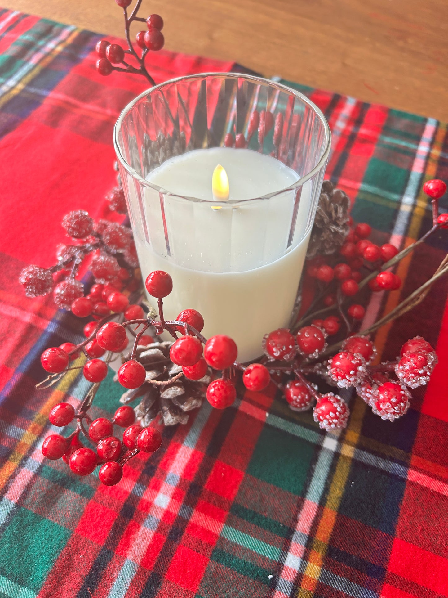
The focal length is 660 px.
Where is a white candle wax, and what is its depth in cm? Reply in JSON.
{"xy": [228, 243], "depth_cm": 25.0}
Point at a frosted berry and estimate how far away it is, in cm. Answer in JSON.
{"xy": [415, 368], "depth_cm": 24.6}
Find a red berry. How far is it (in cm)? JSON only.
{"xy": [391, 401], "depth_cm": 24.9}
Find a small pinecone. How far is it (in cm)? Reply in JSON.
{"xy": [165, 393], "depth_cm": 25.9}
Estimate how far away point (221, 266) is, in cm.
25.4
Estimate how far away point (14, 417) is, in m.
0.286
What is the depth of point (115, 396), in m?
0.292
